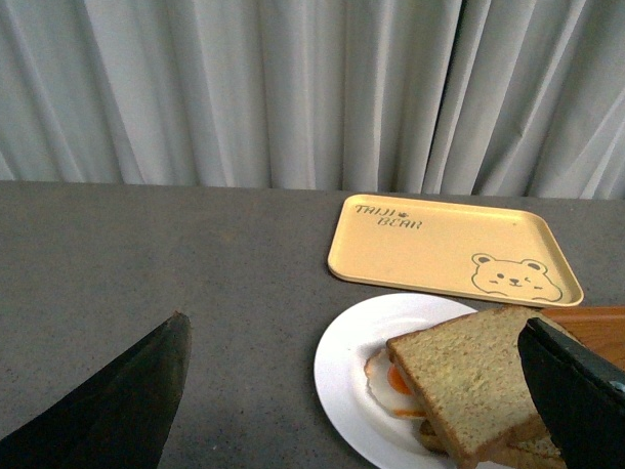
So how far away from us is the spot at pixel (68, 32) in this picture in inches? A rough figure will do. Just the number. 25
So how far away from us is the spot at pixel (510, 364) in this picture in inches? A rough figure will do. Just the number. 13
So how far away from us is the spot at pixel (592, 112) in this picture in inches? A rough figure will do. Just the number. 24
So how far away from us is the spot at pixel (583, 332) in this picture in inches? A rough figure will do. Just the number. 17
